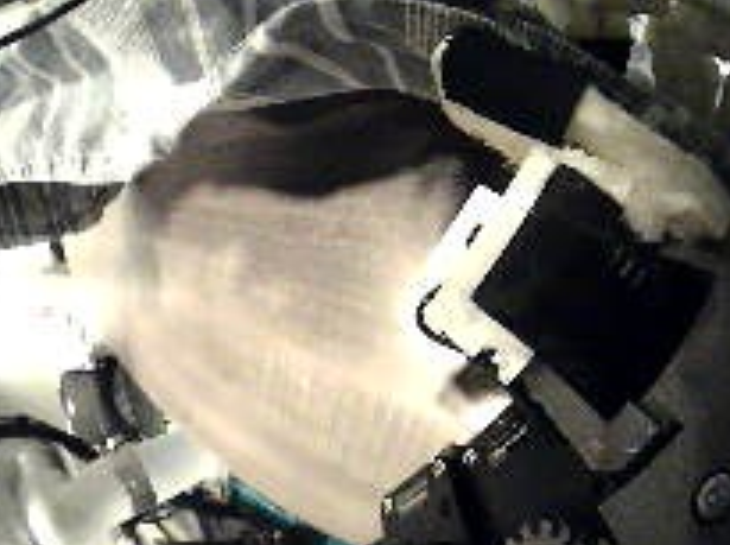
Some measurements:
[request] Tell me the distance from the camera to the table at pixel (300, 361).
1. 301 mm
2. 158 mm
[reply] 2. 158 mm
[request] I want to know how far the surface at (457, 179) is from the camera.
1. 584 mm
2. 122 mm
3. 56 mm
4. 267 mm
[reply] 2. 122 mm
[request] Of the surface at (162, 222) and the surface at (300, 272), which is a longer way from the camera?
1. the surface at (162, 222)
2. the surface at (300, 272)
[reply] 1. the surface at (162, 222)
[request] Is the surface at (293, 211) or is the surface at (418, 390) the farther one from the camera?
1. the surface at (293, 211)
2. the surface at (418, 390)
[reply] 1. the surface at (293, 211)
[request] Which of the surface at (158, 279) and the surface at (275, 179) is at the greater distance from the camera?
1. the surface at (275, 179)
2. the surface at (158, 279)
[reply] 2. the surface at (158, 279)
